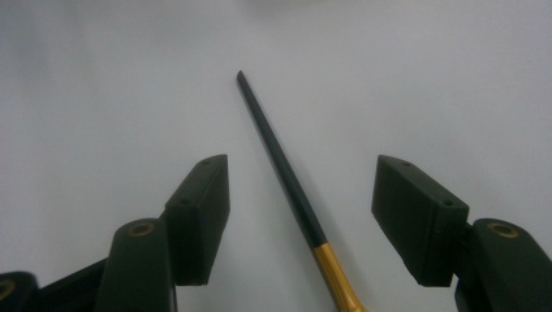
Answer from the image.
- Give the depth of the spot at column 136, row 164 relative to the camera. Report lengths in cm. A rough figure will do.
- 15 cm.
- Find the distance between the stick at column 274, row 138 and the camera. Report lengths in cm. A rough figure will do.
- 16 cm.
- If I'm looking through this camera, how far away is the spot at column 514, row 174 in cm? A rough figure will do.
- 16 cm.
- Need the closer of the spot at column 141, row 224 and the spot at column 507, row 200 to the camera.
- The spot at column 141, row 224.
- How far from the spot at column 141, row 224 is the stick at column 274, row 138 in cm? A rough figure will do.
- 10 cm.
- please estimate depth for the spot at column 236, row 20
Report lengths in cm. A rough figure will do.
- 19 cm.
